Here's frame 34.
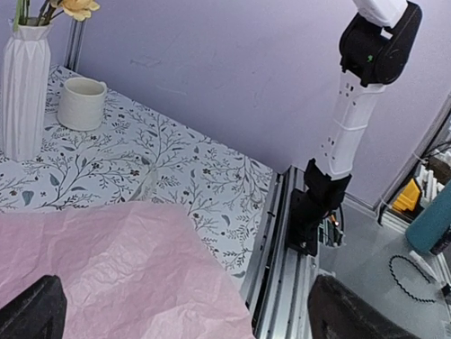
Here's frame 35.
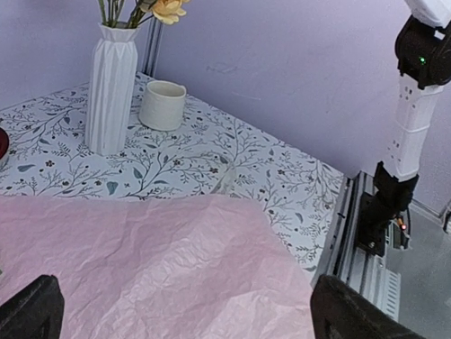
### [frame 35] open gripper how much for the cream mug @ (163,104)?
9.6 cm

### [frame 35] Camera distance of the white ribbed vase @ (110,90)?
49.8 cm

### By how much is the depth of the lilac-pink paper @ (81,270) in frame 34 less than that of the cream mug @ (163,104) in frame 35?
29.6 cm

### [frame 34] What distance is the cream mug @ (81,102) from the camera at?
58.6 cm

